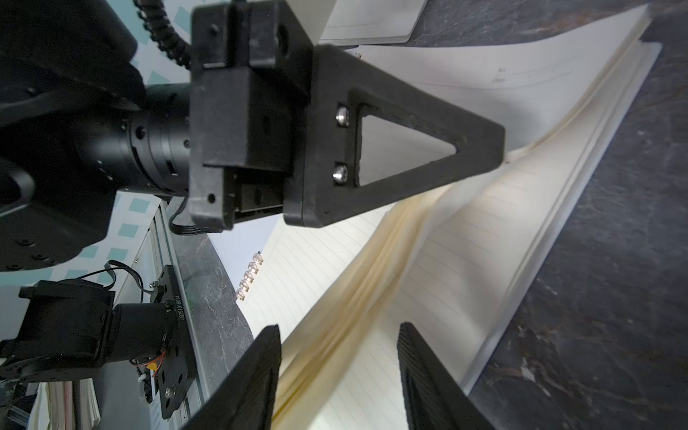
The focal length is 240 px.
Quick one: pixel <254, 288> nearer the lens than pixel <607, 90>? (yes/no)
no
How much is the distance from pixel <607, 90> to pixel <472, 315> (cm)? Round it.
Somewhere around 12 cm.
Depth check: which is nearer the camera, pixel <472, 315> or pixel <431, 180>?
pixel <431, 180>
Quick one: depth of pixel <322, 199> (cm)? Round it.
Looks like 9 cm.
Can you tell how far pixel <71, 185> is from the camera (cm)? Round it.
12 cm or so.
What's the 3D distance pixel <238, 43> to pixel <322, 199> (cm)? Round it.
Straight line: 6 cm.
